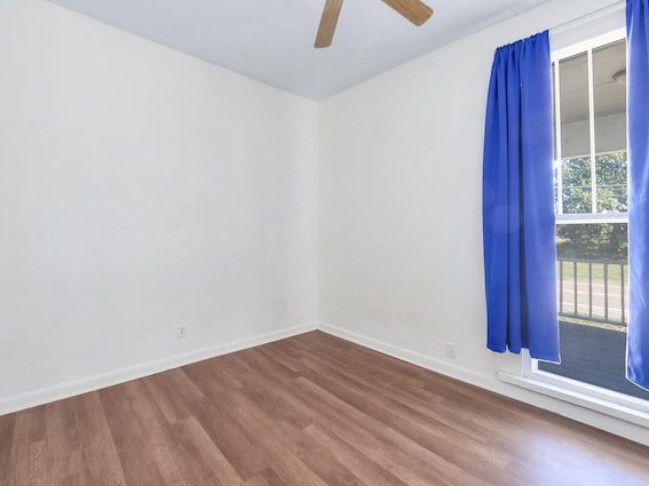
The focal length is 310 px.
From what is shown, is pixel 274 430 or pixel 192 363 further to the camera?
pixel 192 363

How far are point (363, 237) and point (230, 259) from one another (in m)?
1.45

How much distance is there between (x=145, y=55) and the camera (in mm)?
2582

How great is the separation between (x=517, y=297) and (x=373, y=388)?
1.25 m

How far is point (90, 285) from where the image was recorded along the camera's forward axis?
2.32 meters

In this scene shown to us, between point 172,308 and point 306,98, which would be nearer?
point 172,308

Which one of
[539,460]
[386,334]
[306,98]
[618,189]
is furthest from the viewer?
[306,98]

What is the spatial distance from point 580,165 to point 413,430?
2150 mm

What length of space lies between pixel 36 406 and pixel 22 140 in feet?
6.10

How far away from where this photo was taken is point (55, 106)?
85.3 inches

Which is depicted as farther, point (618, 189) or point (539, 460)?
point (618, 189)

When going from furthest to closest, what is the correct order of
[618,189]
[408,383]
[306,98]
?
[306,98] → [408,383] → [618,189]

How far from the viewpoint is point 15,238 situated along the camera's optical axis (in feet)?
6.64

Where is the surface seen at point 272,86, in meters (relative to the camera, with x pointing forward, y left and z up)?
(3.51, 0.60, 1.79)

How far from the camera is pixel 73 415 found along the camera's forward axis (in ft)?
6.50

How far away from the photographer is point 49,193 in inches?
84.5

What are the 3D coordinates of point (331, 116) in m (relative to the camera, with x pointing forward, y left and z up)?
(3.80, -0.07, 1.56)

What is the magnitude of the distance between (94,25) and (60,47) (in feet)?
1.08

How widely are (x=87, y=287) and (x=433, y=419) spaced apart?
2.68 metres

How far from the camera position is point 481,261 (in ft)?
8.38

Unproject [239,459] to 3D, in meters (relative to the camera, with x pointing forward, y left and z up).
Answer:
(1.65, 0.46, -1.17)

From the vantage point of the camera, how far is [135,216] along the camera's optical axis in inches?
100.0

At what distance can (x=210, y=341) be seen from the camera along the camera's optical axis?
2997 millimetres
